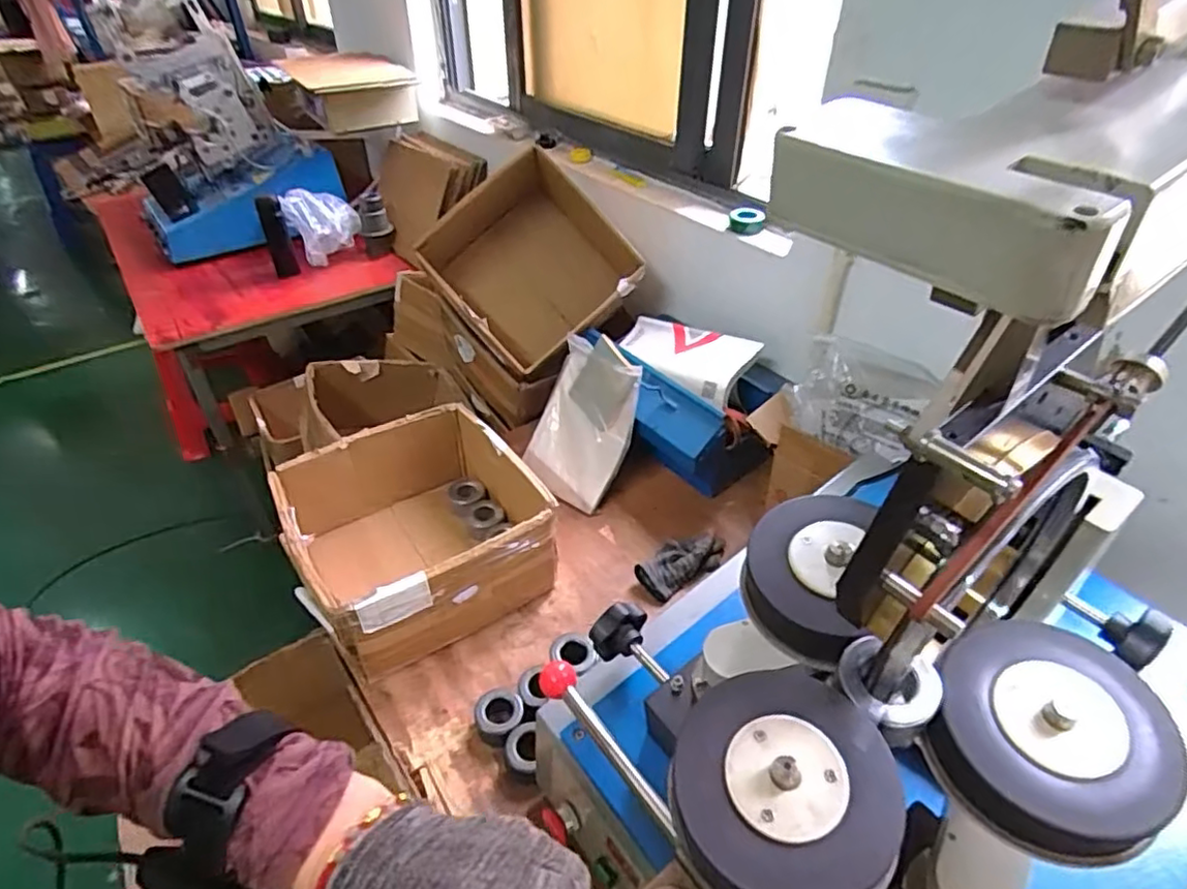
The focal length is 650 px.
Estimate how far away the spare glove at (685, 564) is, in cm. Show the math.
Endpoints: (645, 590), (721, 538)
True size ≈ 14.9 cm
Size in pixels = √((721 − 645)² + (590 − 538)²) = 92 px
Depth = focal length × true size / size in pixels = 650 × 14.9 / 92 = 105.3 cm
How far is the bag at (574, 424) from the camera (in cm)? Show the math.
Endpoints: (617, 347), (558, 498)
True size ≈ 29.2 cm
Size in pixels = √((617 − 558)² + (498 − 347)²) = 162 px
Depth = focal length × true size / size in pixels = 650 × 29.2 / 162 = 117.2 cm
